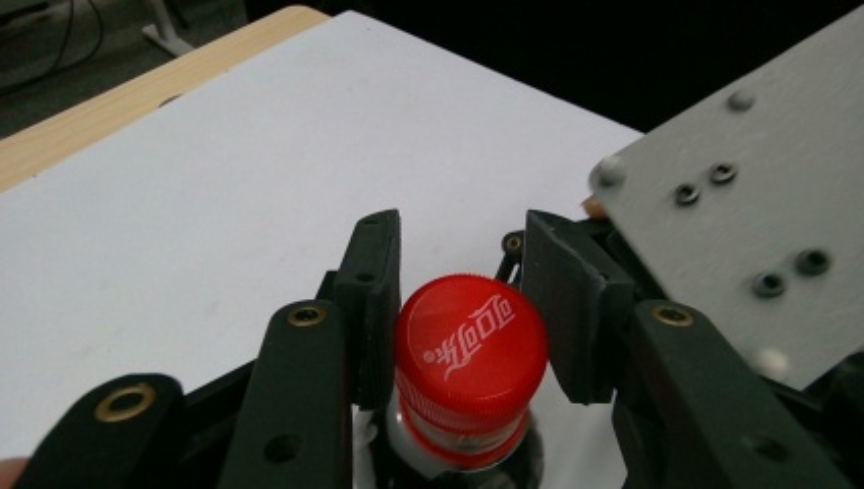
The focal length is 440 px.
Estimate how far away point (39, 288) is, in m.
0.298
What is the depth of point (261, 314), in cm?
30.2
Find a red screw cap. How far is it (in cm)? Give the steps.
Location: (469, 353)
Edges: (471, 276), (471, 432)
Apparent size = 432 − 276 = 156 px
True size ≈ 3.1 cm
Depth = focal length × true size ÷ apparent size = 440 × 3.1 ÷ 156 = 8.7 cm
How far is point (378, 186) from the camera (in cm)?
37.8
